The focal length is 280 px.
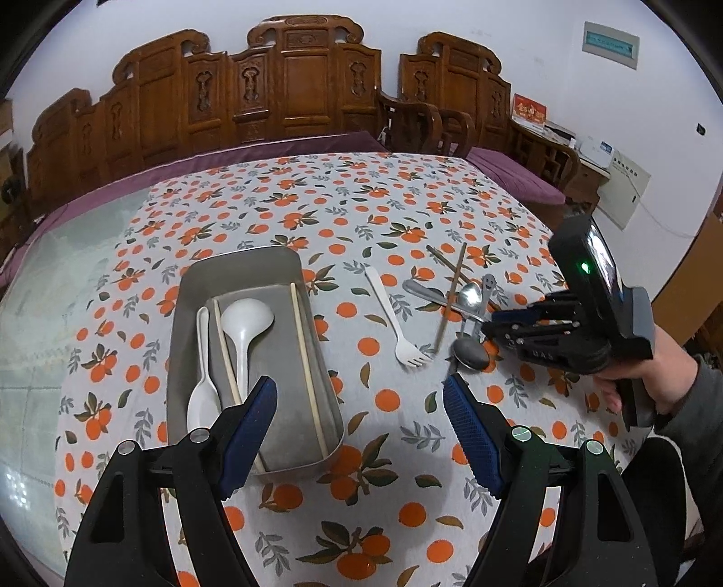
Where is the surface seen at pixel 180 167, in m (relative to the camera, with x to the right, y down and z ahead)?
(-0.736, -0.570, 0.848)

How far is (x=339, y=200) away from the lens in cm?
44.8

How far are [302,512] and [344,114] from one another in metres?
1.368

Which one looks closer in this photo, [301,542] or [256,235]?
[301,542]

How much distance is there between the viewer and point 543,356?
0.612 feet

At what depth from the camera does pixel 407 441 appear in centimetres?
20.6

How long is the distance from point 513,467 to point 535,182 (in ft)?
4.193

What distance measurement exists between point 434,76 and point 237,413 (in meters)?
1.574

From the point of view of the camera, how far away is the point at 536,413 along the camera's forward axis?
0.224 m

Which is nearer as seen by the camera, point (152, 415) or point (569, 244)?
point (569, 244)

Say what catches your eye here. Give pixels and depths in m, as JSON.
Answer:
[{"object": "white ladle", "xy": [244, 324], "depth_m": 0.241}, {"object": "white spoon", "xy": [204, 389], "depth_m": 0.195}, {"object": "metal tray", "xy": [253, 270], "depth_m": 0.281}]

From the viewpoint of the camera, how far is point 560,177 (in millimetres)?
991

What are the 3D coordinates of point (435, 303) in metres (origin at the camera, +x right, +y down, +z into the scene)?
(0.085, -0.004, 0.310)

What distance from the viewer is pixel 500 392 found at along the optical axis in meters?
0.240

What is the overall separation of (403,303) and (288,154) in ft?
2.909

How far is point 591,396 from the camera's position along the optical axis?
0.235 metres

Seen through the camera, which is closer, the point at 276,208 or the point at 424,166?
the point at 276,208

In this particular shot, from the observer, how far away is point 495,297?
1.068 ft
